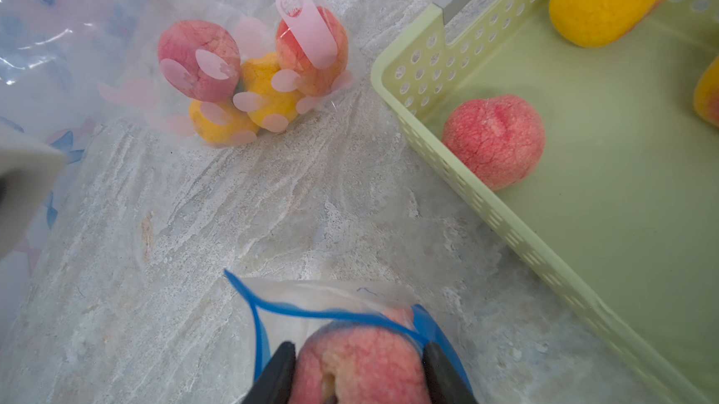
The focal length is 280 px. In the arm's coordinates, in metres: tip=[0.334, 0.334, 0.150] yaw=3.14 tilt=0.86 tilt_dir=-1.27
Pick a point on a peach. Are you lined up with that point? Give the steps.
Peach: at (360, 395)
Spot straight below the gripper: (363, 358)
Error right in the image ≈ 0.003 m
Error up in the image ≈ -0.007 m
Image right, in the arm's axes = (cos(yaw), sin(yaw)) = (cos(3.14), sin(3.14)) = (-1.000, 0.002)
Image up, in the arm's axes = (-sin(yaw), cos(yaw)) = (-0.002, -1.000)
Move = error right × image right + error up × image up = 0.003 × (-1.000, 0.002) + (-0.007) × (-0.002, -1.000) = (-0.003, 0.007) m
New position = tip + move = (0.334, 0.334) + (-0.003, 0.007) = (0.331, 0.341) m
Distance to move = √((-0.003)² + 0.007²) = 0.008 m
Lined up (within 0.02 m)? 0.008 < 0.02, so yes
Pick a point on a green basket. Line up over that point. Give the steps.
Green basket: at (628, 231)
Spot straight below the gripper: (363, 358)
Error right in the image ≈ 0.146 m
Error up in the image ≈ 0.063 m
Image right, in the arm's axes = (cos(yaw), sin(yaw)) = (cos(3.14), sin(3.14)) = (-1.000, 0.002)
Image up, in the arm's axes = (-sin(yaw), cos(yaw)) = (-0.002, -1.000)
Move = error right × image right + error up × image up = 0.146 × (-1.000, 0.002) + 0.063 × (-0.002, -1.000) = (-0.146, -0.063) m
New position = tip + move = (0.334, 0.334) + (-0.146, -0.063) = (0.188, 0.271) m
Distance to move = √((-0.146)² + (-0.063)²) = 0.159 m
Lined up before moving (within 0.02 m)? 0.159 ≥ 0.02, so no
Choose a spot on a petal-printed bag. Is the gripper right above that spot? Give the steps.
Petal-printed bag: at (247, 79)
Spot straight below the gripper: (363, 358)
Error right in the image ≈ -0.114 m
Error up in the image ≈ 0.176 m
Image right, in the arm's axes = (cos(yaw), sin(yaw)) = (cos(3.14), sin(3.14)) = (-1.000, 0.002)
Image up, in the arm's axes = (-sin(yaw), cos(yaw)) = (-0.002, -1.000)
Move = error right × image right + error up × image up = -0.114 × (-1.000, 0.002) + 0.176 × (-0.002, -1.000) = (0.114, -0.176) m
New position = tip + move = (0.334, 0.334) + (0.114, -0.176) = (0.448, 0.158) m
Distance to move = √(0.114² + (-0.176)²) = 0.210 m
Lined up (within 0.02 m)? 0.210 ≥ 0.02, so no
